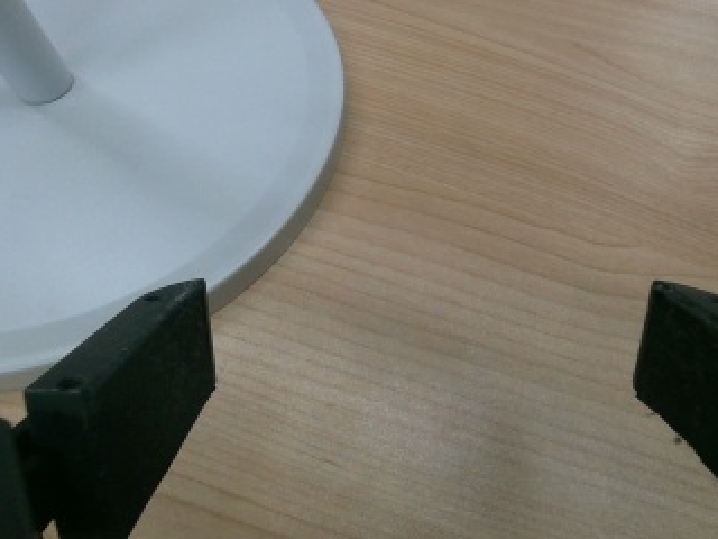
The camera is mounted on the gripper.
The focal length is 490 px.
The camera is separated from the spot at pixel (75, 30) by 18.8 centimeters.
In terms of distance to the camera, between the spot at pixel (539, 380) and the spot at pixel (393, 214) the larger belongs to the spot at pixel (393, 214).
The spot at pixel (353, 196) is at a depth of 16.4 centimeters.
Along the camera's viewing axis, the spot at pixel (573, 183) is 16.7 centimeters out.
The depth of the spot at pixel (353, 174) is 16.9 centimeters.
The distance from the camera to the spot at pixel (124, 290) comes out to 13.9 centimeters.
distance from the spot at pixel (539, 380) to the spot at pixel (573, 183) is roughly 7.3 centimeters
